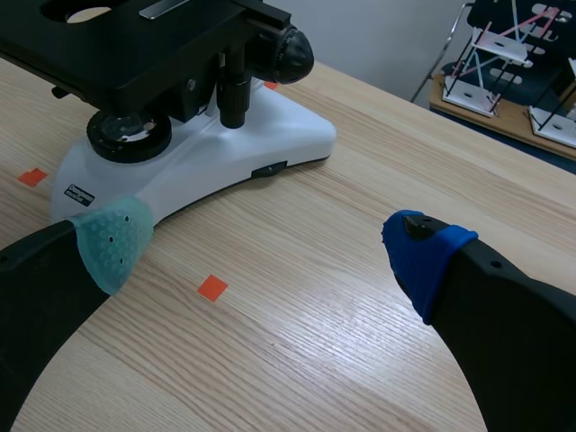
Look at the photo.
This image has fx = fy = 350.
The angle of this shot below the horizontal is 53 deg.
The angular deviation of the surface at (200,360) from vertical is 90 deg.
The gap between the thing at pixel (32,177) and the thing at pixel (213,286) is 196mm.
